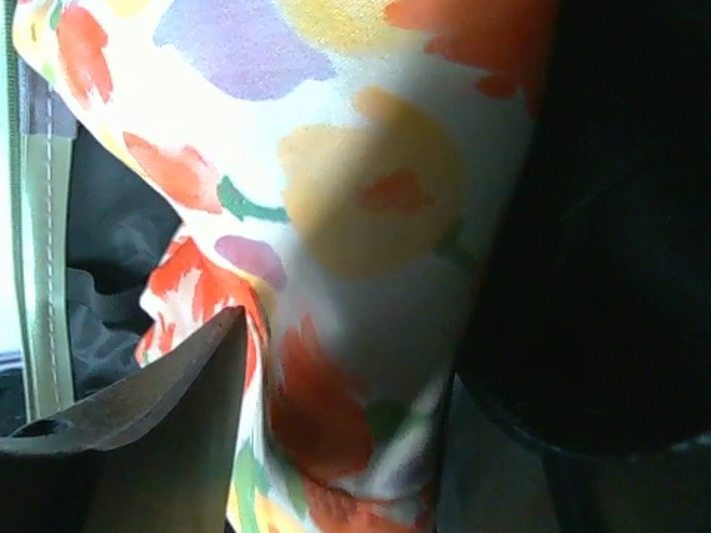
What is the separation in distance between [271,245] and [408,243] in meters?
0.027

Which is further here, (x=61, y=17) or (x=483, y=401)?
(x=61, y=17)

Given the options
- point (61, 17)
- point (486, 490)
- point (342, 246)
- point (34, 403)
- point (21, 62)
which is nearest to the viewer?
point (486, 490)

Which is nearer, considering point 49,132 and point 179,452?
point 179,452

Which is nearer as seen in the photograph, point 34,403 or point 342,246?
point 342,246

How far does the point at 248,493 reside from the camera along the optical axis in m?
0.134

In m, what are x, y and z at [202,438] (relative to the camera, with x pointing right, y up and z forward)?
(-0.024, -0.027, 0.092)

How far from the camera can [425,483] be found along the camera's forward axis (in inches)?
4.43

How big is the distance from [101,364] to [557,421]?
277mm

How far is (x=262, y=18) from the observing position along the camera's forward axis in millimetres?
94

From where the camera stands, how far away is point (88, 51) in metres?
0.127

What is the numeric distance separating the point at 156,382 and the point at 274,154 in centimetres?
4.2

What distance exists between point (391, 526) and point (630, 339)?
0.057 metres

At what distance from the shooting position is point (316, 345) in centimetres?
10.6

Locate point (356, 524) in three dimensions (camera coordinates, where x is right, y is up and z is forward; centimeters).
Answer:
(0.0, -5.1, 11.5)

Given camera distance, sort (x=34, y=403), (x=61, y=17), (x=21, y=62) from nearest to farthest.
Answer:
(x=61, y=17) < (x=21, y=62) < (x=34, y=403)

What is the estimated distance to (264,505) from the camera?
5.07 inches

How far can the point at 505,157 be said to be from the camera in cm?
9.1

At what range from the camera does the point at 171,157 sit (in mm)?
117

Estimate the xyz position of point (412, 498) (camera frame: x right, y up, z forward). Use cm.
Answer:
(1.1, -4.4, 11.2)

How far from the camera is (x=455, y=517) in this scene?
0.095m

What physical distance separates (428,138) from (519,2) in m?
0.023

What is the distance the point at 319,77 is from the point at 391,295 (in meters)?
0.038
